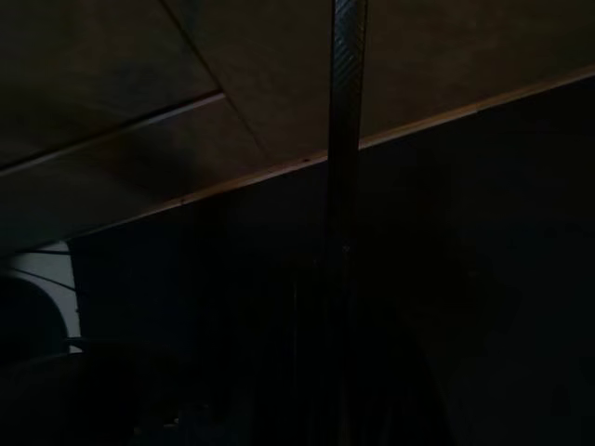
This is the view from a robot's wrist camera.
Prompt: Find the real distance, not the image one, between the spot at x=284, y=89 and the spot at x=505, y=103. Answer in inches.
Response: 18.3 in

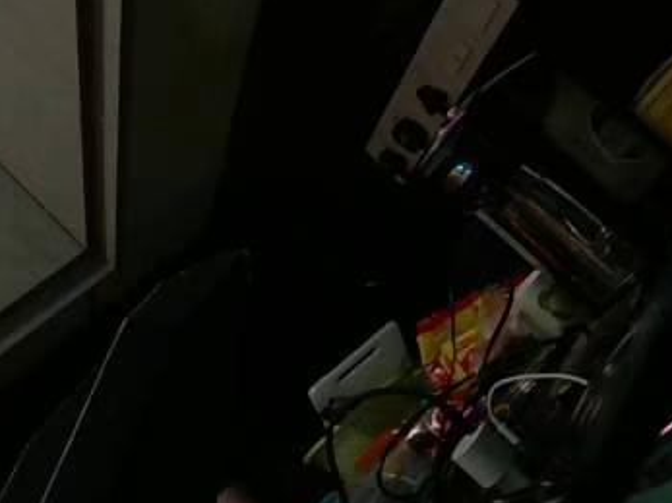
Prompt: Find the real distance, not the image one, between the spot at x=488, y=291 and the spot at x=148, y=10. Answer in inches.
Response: 20.6 in

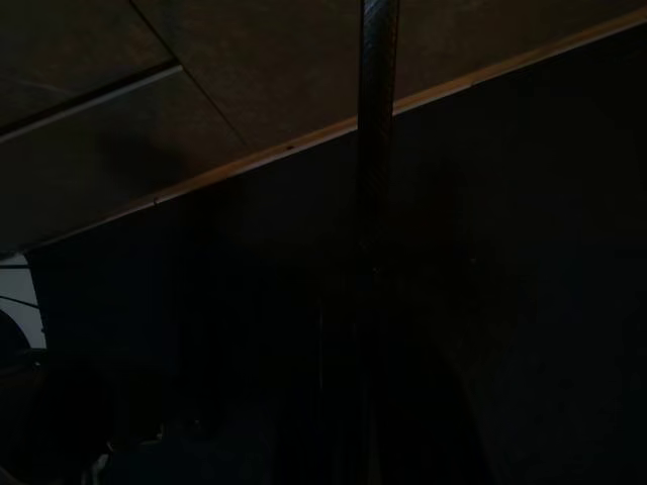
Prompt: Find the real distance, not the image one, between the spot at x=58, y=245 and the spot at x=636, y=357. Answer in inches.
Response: 37.6 in

